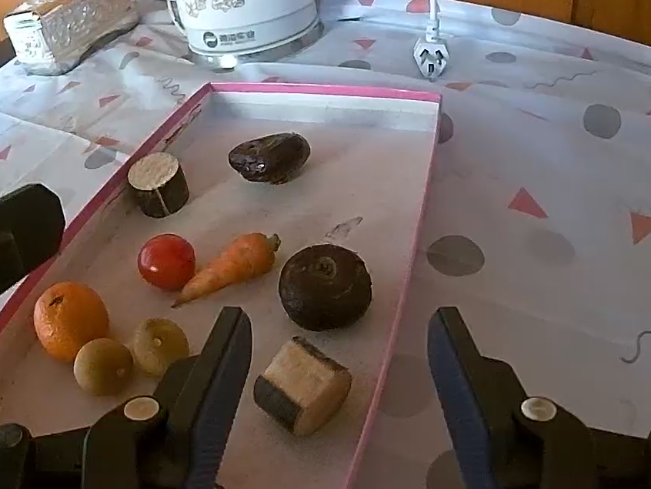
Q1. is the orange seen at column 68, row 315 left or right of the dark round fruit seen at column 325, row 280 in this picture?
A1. left

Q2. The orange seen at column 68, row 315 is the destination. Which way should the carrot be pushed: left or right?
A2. left

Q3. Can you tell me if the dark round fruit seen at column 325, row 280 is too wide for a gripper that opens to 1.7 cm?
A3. yes

